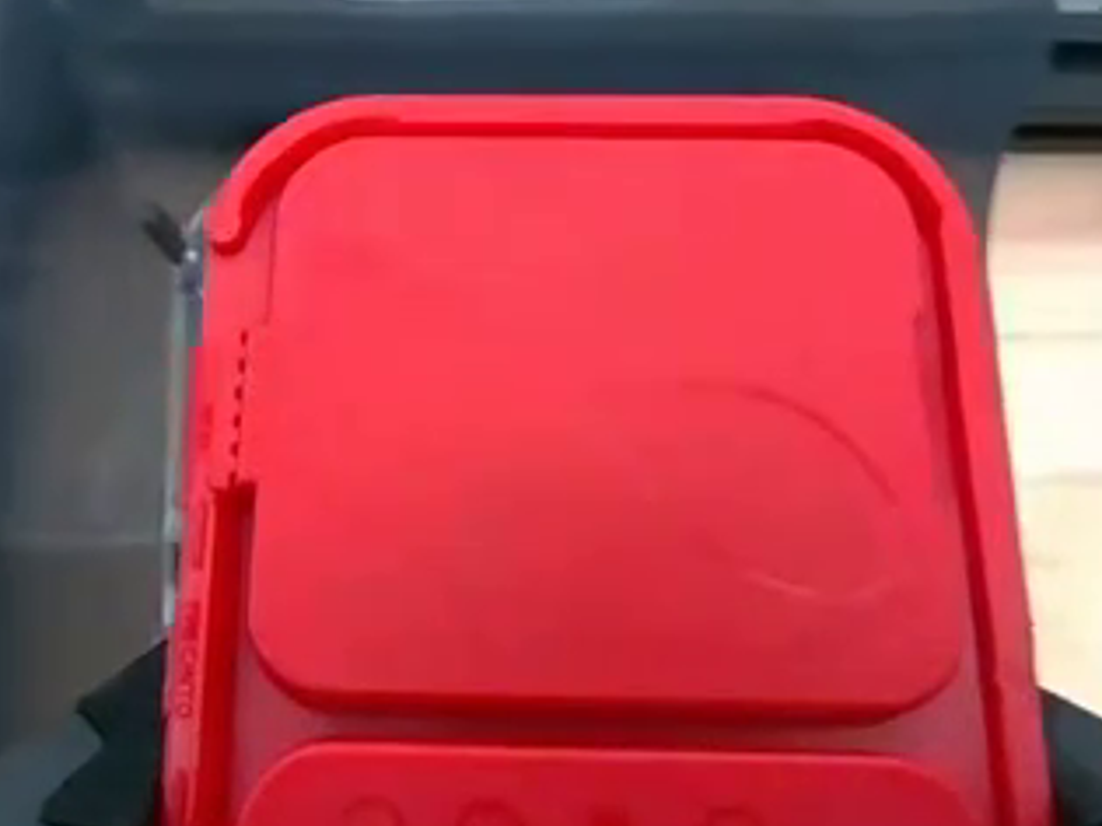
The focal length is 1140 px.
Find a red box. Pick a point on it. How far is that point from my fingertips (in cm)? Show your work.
Where the fingertips would meet: pixel (513, 627), depth ≈ 11.0 cm
Red box: pixel (613, 789), depth ≈ 6.1 cm
Forward = object depth - fingertip depth = 6.1 - 11.0 = -4.9 cm
Right of the fingertips ≈ 0.1 cm
Down from the fingertips ≈ 0.0 cm
Straight-line distance = √(forward² + right² + down²) = √((-4.9)² + 0.1² + 0.0²) = 4.9 cm
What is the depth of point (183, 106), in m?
0.203
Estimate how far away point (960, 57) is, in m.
0.170
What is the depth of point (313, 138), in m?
0.075
